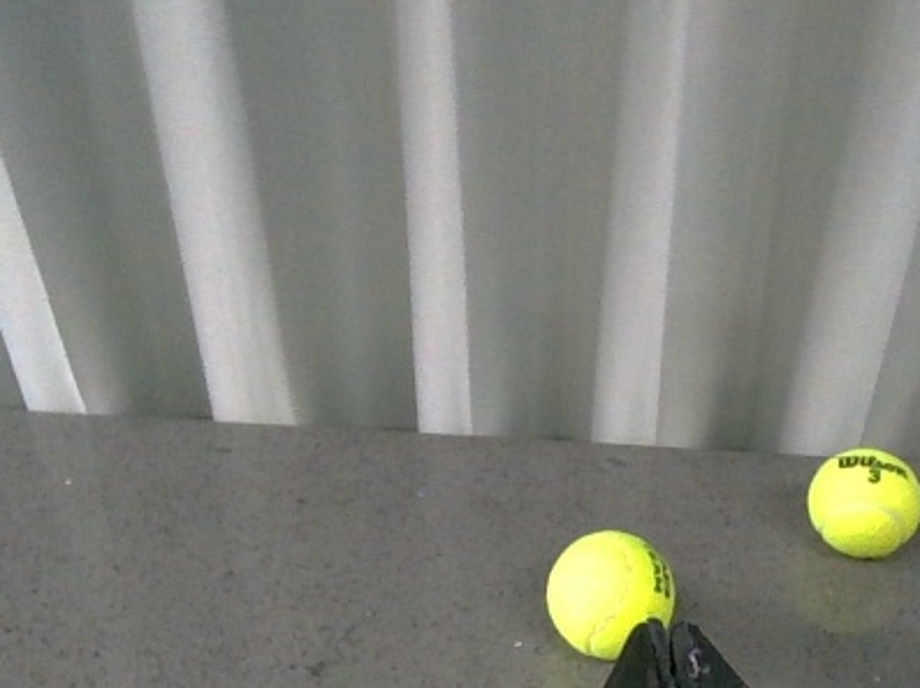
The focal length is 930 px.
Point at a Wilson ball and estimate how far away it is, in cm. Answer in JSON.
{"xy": [863, 499], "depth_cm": 55.6}
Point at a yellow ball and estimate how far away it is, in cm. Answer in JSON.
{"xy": [610, 580], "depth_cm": 46.6}
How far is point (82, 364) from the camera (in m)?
0.673
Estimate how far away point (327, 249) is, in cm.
64.1
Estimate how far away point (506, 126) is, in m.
0.580
